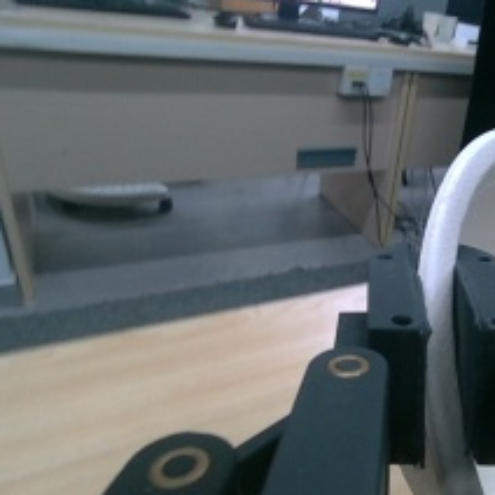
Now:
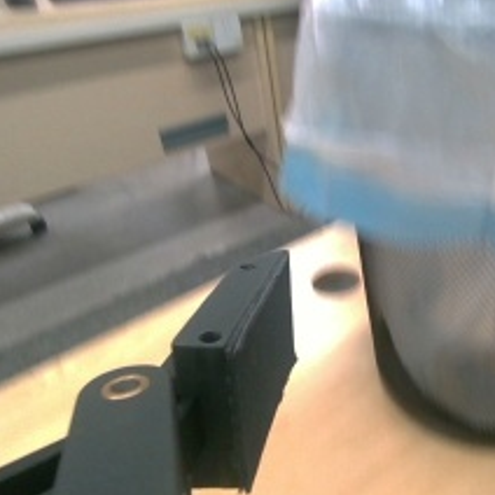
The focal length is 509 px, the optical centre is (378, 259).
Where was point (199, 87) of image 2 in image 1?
[342, 120]
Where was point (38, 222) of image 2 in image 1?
[166, 202]
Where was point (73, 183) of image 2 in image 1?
[216, 175]
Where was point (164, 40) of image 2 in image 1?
[323, 73]
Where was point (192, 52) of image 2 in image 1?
[346, 89]
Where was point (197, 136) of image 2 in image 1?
[328, 162]
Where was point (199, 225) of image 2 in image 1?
[301, 239]
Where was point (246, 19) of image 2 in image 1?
[398, 71]
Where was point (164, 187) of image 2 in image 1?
[276, 199]
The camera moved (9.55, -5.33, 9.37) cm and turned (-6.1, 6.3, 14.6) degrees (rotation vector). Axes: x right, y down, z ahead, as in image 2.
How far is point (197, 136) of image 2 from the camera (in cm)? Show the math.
Same point in image 1: (328, 162)
Lens distortion: small
Corrected for the turn = (328, 162) rotated by (6.1, -6.3, -14.6) degrees = (238, 126)
Parallax in x = 238 − 197 = 41 px
Pixels from centre = 238 − 378 = -140 px
Depth = (focal length × move right − pixels from centre × move ahead) ÷ parallax = (509 × 9.55 − (-140) × 9.37) ÷ 41 = (4860.95 − (-1311.8)) ÷ 41 = 6172.75 ÷ 41 = 150.6 cm
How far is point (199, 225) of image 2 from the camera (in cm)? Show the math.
Same point in image 1: (301, 239)
Lens distortion: small
Corrected for the turn = (301, 239) rotated by (6.1, -6.3, -14.6) degrees = (233, 212)
Parallax in x = 233 − 199 = 34 px
Pixels from centre = 233 − 378 = -145 px
Depth = (focal length × move right − pixels from centre × move ahead) ÷ parallax = (509 × 9.55 − (-145) × 9.37) ÷ 34 = (4860.95 − (-1358.65)) ÷ 34 = 6219.6 ÷ 34 = 182.9 cm
